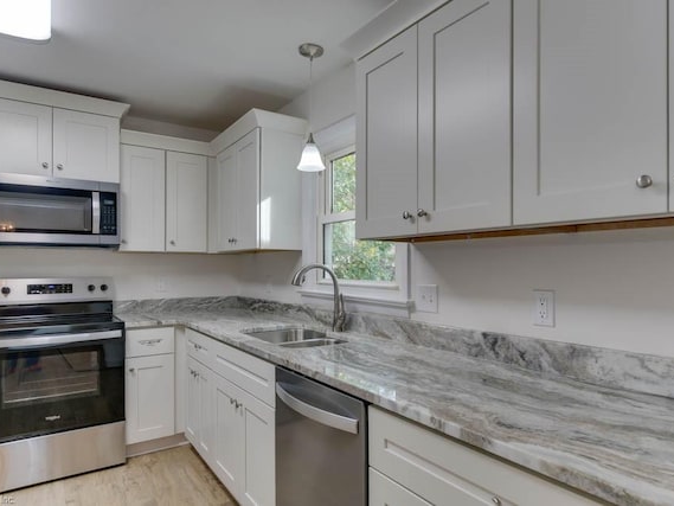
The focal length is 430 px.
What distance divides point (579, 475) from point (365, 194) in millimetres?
1268

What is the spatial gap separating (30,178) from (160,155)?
837 millimetres

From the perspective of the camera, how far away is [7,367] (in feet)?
7.84

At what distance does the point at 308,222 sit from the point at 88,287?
167 centimetres

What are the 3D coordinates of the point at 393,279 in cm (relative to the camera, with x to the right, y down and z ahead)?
(30, 13, 223)

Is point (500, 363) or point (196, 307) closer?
point (500, 363)

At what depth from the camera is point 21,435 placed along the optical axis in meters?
2.43

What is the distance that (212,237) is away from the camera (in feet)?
11.2

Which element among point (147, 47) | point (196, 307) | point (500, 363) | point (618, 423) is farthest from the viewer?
point (196, 307)

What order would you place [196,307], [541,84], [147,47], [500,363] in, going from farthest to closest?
[196,307] > [147,47] > [500,363] > [541,84]

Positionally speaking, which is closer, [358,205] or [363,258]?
[358,205]

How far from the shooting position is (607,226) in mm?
1213

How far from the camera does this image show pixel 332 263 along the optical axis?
2.75 metres

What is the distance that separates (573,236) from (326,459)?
1.08m

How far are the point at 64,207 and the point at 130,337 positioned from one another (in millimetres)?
933

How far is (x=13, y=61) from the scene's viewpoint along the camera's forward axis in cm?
247

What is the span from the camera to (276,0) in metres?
1.89

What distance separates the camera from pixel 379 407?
1.22 m

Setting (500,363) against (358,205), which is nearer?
(500,363)

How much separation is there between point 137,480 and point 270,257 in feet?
5.39

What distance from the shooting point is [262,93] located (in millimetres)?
2934

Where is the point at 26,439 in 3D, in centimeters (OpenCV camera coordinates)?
(-172, 103, 244)

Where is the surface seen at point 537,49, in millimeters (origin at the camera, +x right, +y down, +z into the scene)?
(541, -551, 1150)
